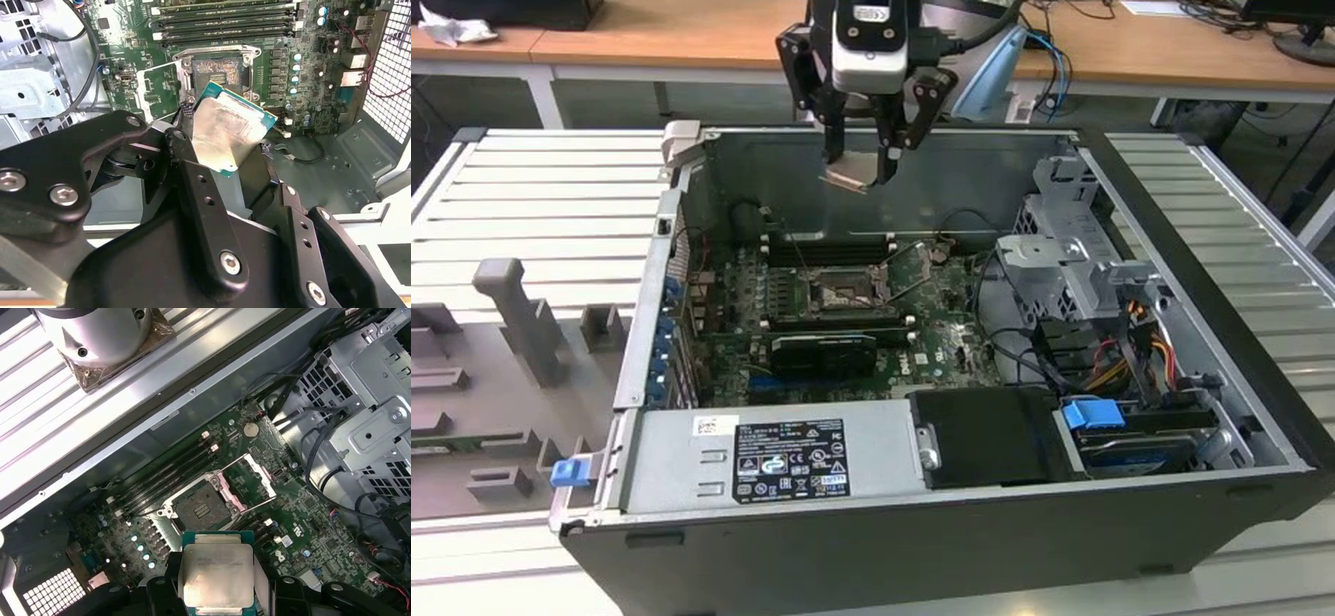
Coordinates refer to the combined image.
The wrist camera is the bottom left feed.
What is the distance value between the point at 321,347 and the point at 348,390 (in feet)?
0.20

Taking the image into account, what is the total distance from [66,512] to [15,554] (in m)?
0.09

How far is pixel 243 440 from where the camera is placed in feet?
1.11

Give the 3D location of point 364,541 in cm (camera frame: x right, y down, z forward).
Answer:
(20.6, 9.8, 32.3)

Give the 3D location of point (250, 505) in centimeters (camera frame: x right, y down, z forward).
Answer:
(6.1, 5.3, 33.2)

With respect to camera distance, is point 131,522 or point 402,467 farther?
point 131,522

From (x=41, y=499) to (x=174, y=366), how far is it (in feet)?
0.86

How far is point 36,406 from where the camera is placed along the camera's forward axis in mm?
375

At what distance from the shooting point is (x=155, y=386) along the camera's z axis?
0.37m

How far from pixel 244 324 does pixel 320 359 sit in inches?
5.94

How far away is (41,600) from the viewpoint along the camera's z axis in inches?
9.33

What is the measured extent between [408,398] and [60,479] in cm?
33.2

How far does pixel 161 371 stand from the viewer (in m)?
0.37

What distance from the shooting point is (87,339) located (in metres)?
0.32

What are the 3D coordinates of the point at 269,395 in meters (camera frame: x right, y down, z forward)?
(0.092, -0.098, 0.358)

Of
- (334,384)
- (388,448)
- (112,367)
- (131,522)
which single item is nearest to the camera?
(388,448)

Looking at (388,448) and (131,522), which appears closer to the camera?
(388,448)

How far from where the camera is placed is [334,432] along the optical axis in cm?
25.6

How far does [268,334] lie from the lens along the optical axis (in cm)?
19.4

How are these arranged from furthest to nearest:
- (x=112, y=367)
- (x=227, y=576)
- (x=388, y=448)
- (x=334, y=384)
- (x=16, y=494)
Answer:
1. (x=112, y=367)
2. (x=334, y=384)
3. (x=388, y=448)
4. (x=16, y=494)
5. (x=227, y=576)

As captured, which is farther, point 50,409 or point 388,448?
point 50,409

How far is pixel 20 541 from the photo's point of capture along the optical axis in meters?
0.22

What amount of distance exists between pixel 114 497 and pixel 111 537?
53 mm
